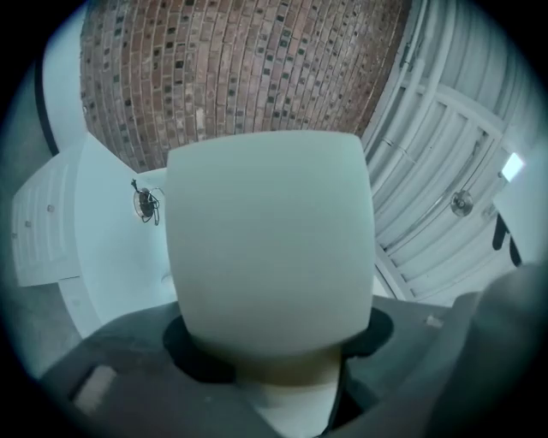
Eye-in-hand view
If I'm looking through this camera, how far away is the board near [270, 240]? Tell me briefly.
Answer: Maybe 5.3cm.
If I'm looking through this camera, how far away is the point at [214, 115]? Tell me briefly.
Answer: Maybe 56.6cm.
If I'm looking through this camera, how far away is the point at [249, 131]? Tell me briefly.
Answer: Maybe 71.4cm.
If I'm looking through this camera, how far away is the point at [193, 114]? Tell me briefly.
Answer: Maybe 50.9cm.
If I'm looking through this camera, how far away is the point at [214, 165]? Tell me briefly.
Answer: Maybe 5.2cm.
